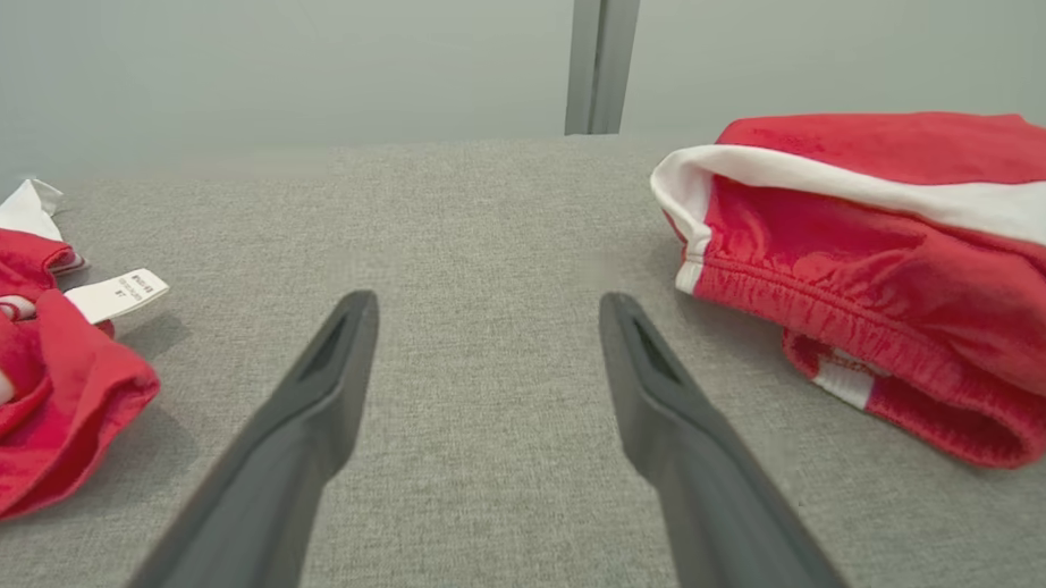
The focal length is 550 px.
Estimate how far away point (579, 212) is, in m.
0.314
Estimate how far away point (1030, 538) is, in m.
0.166
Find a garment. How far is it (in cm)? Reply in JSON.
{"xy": [926, 263], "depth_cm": 17.0}
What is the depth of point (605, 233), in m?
0.295
